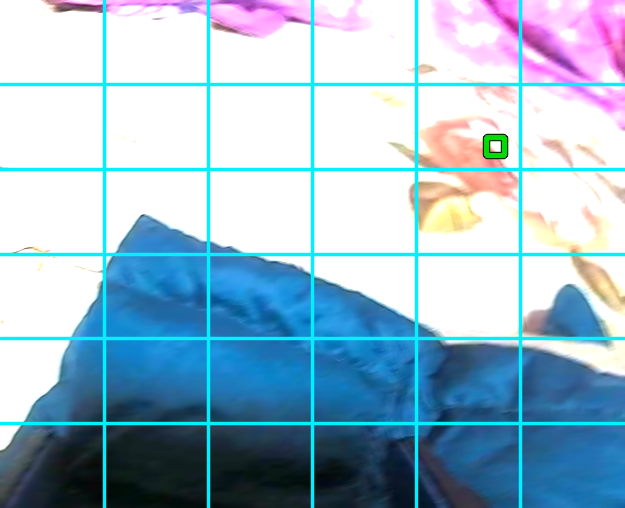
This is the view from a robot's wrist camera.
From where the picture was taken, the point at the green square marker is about 0.335 metres away.
